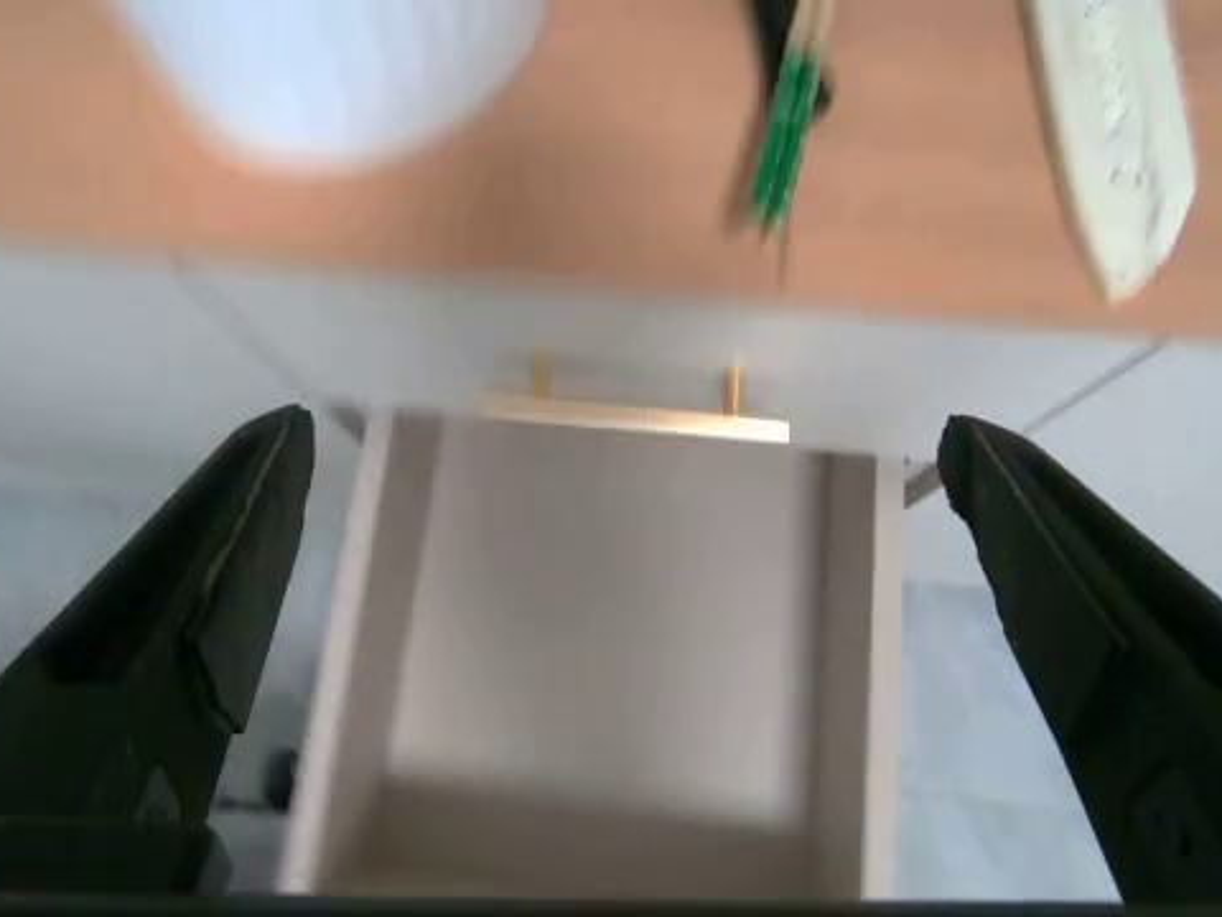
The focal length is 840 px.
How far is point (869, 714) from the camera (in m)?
0.468
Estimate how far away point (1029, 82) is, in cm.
27.5
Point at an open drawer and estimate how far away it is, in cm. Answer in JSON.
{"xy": [602, 666], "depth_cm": 60.3}
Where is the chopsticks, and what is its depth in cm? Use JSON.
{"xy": [785, 115], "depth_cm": 26.1}
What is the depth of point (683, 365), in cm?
34.5
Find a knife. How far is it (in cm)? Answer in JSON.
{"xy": [1108, 128], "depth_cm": 26.1}
